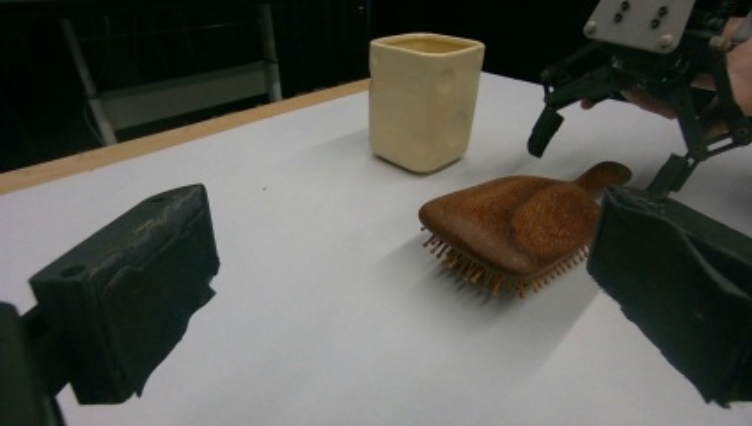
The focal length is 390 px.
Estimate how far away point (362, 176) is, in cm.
36.4
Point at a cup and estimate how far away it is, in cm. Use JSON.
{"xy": [424, 100], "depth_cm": 31.9}
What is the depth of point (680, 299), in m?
0.065
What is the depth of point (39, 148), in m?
1.343
